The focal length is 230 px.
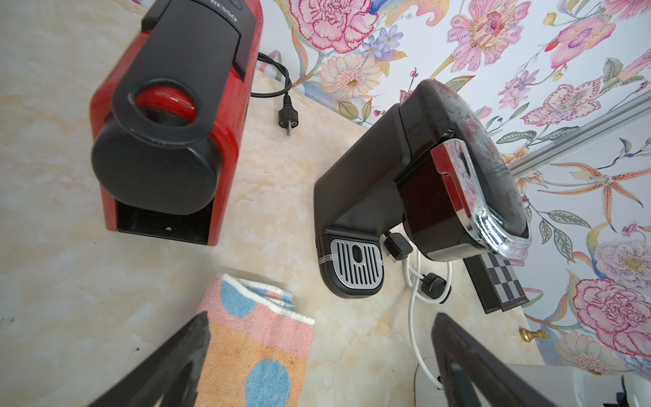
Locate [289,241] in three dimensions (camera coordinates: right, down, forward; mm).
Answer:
(-48, 59, 335)

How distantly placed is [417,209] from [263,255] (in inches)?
7.85

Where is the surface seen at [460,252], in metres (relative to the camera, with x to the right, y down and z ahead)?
(0.129, 0.047, 0.214)

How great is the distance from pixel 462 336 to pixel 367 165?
230 mm

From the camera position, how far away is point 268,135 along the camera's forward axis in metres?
0.406

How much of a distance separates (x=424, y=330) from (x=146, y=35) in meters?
0.492

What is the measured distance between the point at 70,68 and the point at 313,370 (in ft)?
1.500

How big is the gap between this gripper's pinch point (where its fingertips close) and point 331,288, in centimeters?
24.6

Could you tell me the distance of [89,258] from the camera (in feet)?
0.709

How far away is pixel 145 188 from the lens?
0.133 m

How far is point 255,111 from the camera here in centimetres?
41.7

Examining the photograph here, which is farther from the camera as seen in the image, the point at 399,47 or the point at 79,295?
the point at 399,47

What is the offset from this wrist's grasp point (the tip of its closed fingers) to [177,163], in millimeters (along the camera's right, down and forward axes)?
(-79, -68, 29)

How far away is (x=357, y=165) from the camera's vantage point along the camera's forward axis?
311mm

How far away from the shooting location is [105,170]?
0.395ft

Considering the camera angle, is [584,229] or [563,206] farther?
[563,206]

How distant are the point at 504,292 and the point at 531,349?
0.163 meters

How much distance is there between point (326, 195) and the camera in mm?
366

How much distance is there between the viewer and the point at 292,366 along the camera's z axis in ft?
0.761

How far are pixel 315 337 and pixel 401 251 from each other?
197mm

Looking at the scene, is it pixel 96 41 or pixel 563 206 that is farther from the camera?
pixel 563 206

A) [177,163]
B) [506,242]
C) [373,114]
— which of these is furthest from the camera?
[373,114]

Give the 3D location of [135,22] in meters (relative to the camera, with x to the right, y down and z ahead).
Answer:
(-0.298, -0.262, 0.362)

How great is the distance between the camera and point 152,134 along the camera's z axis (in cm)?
9.9

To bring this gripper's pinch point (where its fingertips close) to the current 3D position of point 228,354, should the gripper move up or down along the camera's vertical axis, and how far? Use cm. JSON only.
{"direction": "down", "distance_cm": 8.1}

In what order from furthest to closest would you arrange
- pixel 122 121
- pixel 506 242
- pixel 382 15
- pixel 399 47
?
pixel 399 47, pixel 382 15, pixel 506 242, pixel 122 121

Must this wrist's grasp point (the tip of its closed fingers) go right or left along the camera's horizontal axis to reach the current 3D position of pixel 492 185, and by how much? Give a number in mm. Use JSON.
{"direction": "right", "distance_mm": 147}
